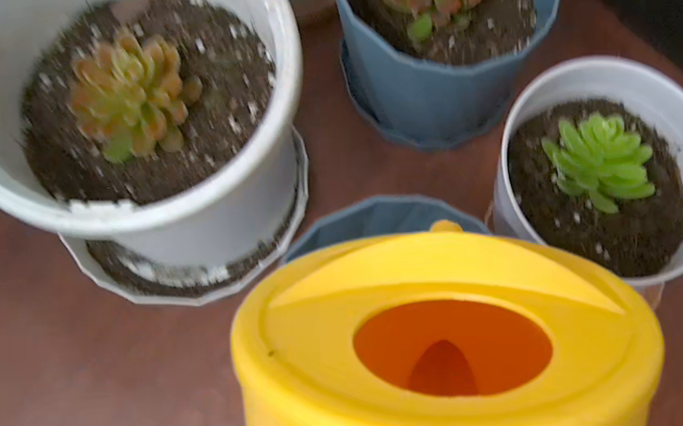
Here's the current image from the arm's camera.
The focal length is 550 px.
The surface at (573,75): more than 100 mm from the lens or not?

yes

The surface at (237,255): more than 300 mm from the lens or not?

yes

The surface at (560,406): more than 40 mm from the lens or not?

yes

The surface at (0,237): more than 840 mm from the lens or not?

no

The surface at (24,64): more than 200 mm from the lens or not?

yes

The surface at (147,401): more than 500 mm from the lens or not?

no

